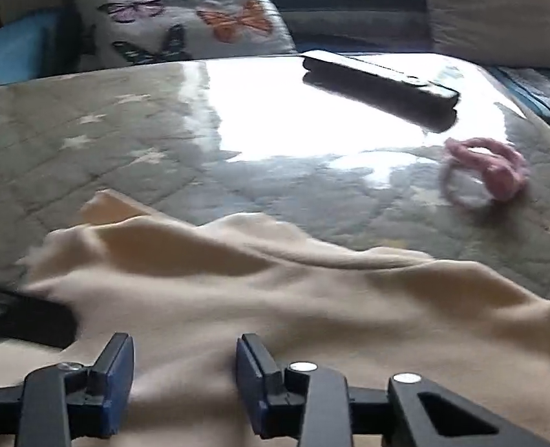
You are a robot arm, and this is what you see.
the surface at (317, 198) depth = 28.3 centimetres
far object the surface at (216, 184) vs the surface at (237, 416) = the surface at (216, 184)
the surface at (58, 156) camera distance = 33.3 centimetres
point-to-point distance the surface at (237, 416)–the surface at (474, 365) = 8.6 centimetres
